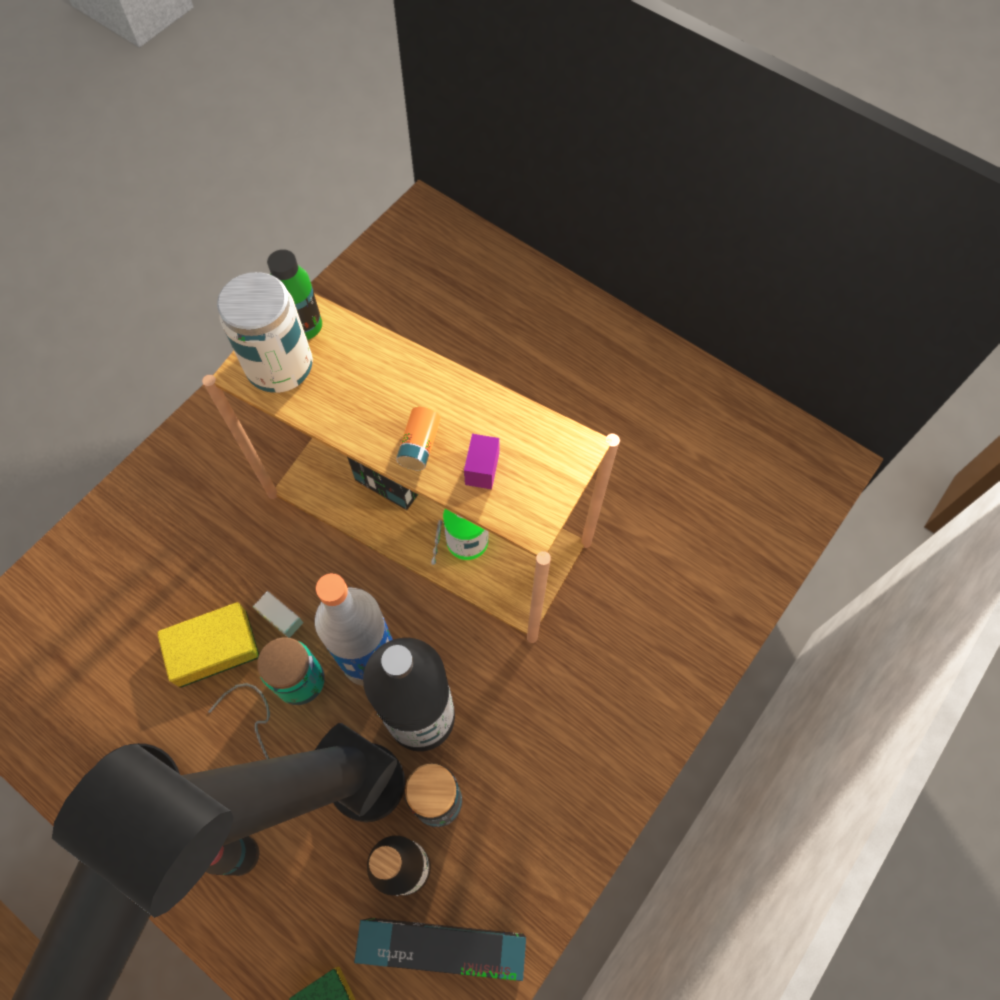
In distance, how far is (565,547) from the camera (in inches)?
48.46

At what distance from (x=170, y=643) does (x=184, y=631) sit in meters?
0.023

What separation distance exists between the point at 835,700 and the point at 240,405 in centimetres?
99.5

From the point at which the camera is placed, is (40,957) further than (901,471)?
No

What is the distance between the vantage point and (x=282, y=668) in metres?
1.058

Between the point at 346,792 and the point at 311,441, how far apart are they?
58.4 cm

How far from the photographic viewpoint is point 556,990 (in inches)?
64.56

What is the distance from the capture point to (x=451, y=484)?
935 millimetres

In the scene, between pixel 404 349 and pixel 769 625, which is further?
pixel 769 625

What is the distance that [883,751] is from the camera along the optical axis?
91.2 cm

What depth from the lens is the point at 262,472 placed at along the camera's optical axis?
1193 millimetres

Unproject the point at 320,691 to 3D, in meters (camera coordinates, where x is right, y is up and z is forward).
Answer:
(-0.237, -0.253, 1.148)

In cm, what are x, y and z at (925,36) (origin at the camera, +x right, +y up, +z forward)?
(132.4, 144.2, 270.5)

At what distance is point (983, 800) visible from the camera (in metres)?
1.782

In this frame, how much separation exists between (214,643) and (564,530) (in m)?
0.498

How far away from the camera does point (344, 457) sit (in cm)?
128.8

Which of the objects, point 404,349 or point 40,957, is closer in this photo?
point 40,957
